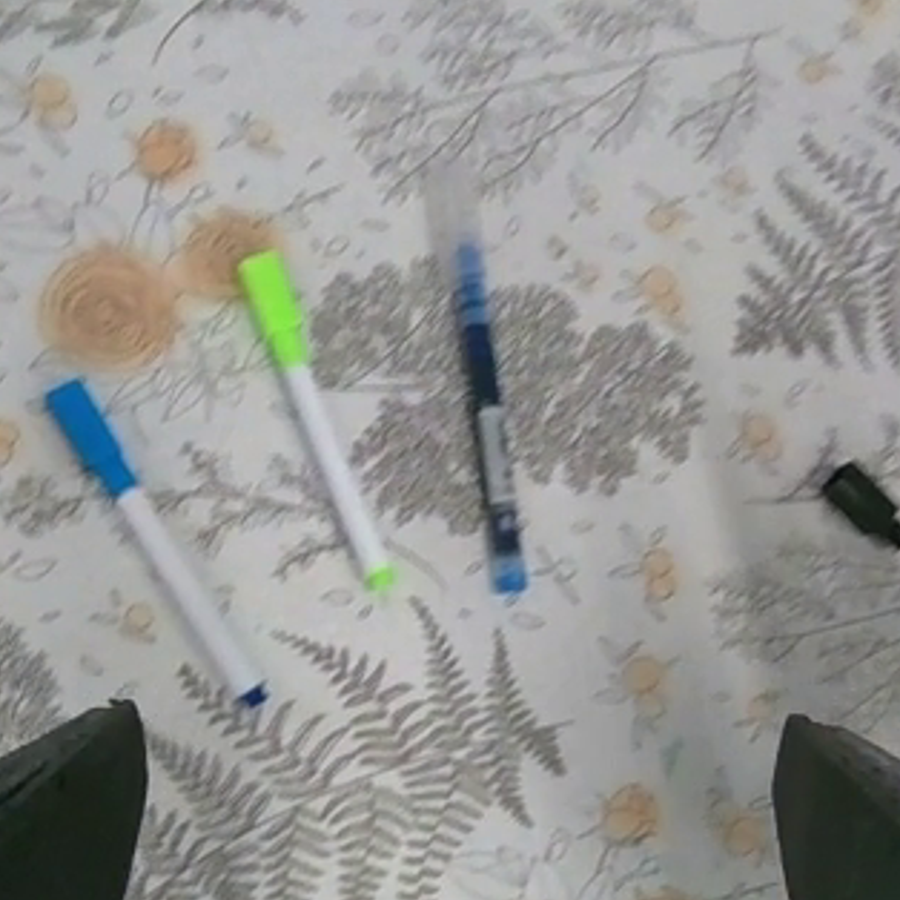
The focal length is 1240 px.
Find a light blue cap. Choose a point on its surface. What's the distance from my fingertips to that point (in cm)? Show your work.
Where the fingertips would meet: at (454, 753), depth ~ 14.9 cm
Light blue cap: at (75, 411), depth ~ 35.0 cm
Forward = object depth - fingertip depth = 35.0 - 14.9 = 20.1 cm
Right of the fingertips ~ -11.1 cm
Down from the fingertips ~ -7.2 cm
Distance = sqrt(forward**2 + right**2 + down**2) = sqrt(20.1**2 + (-11.1)**2 + (-7.2)**2) = 24.1 cm
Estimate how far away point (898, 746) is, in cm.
41.3
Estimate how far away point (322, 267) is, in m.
0.388
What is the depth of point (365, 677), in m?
0.372
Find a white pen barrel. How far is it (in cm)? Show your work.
Position in the image: (176, 571)
Opposite edges: (124, 491), (252, 695)
Size in the image = sqrt((252 - 124)**2 + (695 - 491)**2) = 241 px
Real size ~ 6.9 cm
Distance = focal length * real size / size in the image = 1240 * 6.9 / 241 = 35.5 cm
